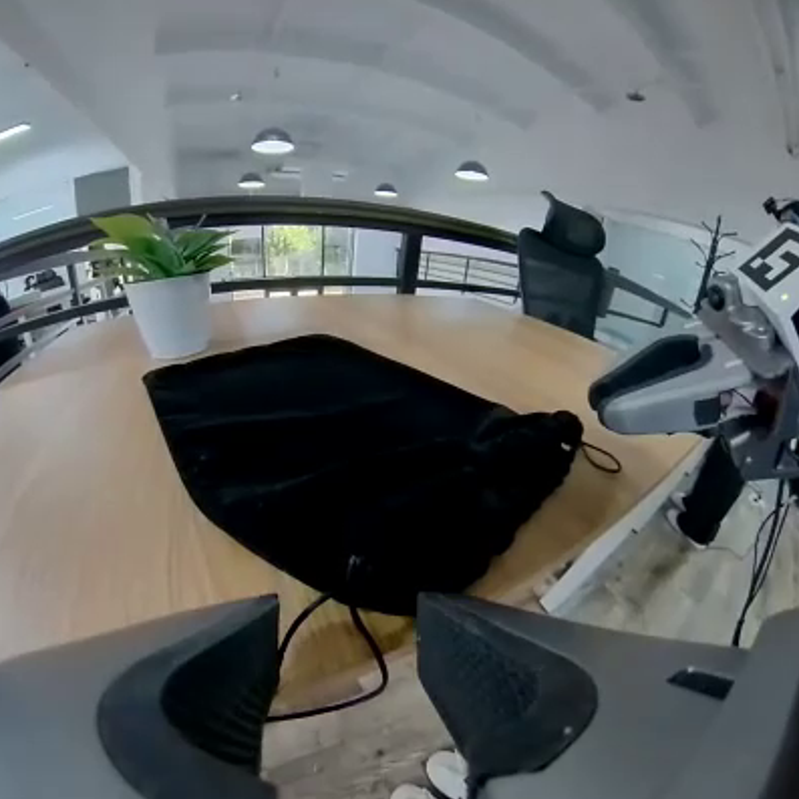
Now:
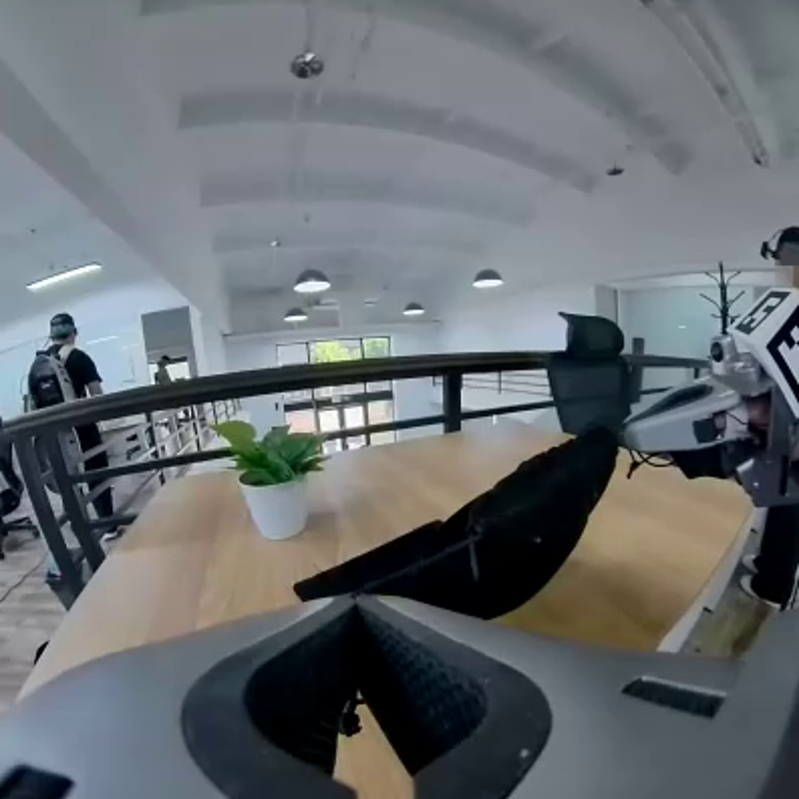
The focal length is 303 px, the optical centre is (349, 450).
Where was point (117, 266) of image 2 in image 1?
[50, 126]
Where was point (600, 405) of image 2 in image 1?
[567, 308]
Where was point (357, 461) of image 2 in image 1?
[295, 304]
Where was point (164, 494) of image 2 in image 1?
[62, 340]
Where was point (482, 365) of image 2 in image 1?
[448, 230]
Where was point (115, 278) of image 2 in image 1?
[47, 141]
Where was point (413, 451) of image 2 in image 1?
[359, 304]
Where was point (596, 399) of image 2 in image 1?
[564, 302]
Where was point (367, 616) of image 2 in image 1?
on the gripper
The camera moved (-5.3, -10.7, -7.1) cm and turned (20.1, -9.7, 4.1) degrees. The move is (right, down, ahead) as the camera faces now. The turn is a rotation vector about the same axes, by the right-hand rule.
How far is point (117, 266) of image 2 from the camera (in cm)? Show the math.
In image 1: (50, 126)
Lens distortion: too large to triangulate
Depth ≈ 336.1 cm
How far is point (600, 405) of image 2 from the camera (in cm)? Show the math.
In image 1: (567, 308)
Lens distortion: too large to triangulate
Depth ≈ 91.5 cm
